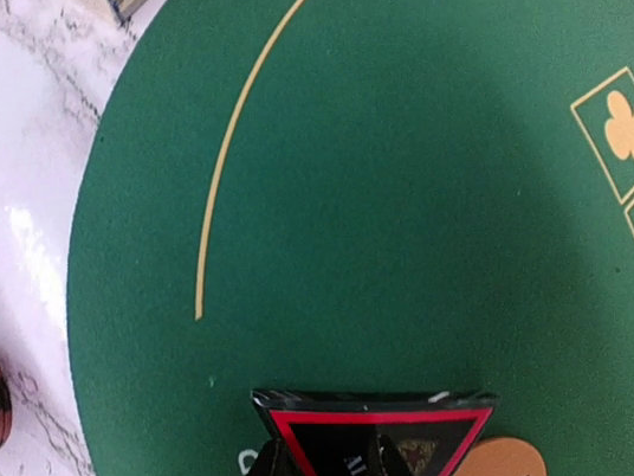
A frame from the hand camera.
The nearer to the camera, of the point at x=52, y=154 and the point at x=618, y=42, is the point at x=52, y=154.
As the crow flies, the point at x=6, y=97 to the point at x=618, y=42 is 24 cm.
The camera sees the point at x=4, y=90 at a depth of 10 cm.
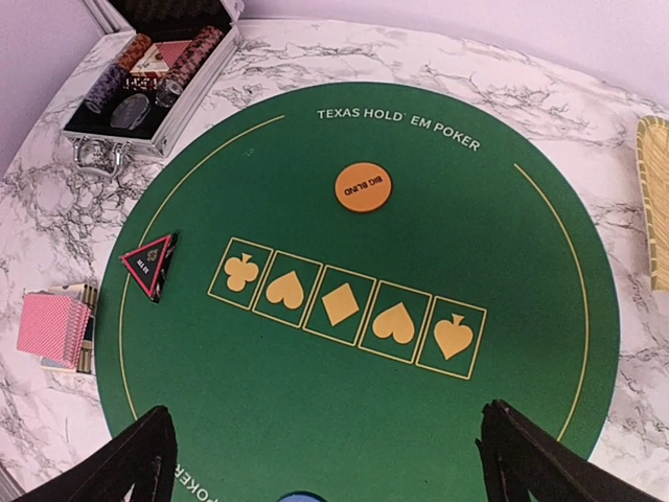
The nearer to the camera, of the point at x=227, y=394 and the point at x=312, y=82, is the point at x=227, y=394.
As the crow flies, the point at x=289, y=31 to the point at x=384, y=463 is 50 cm.
The camera sees the point at x=384, y=463 at a depth of 23 cm.
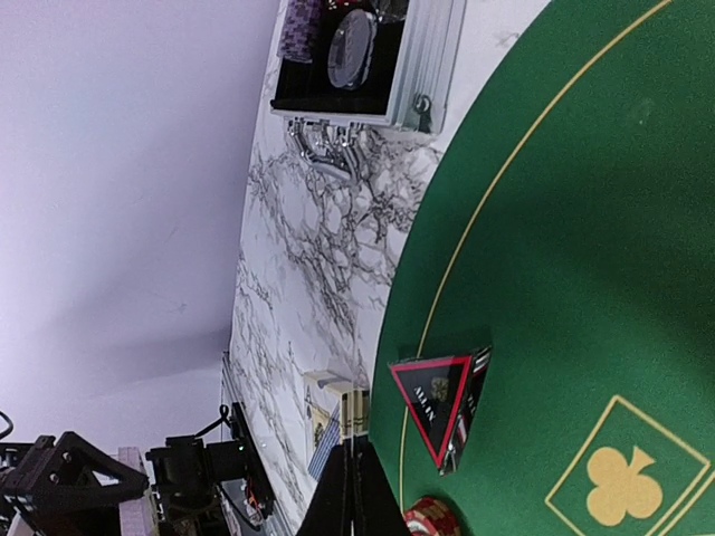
The nearer to the camera, of the point at x=247, y=227 and the point at x=572, y=30, is the point at x=572, y=30.
As the crow flies, the point at x=134, y=225 to the point at x=491, y=58 is 54 cm.
The camera sees the point at x=491, y=58 at a depth of 15 cm.
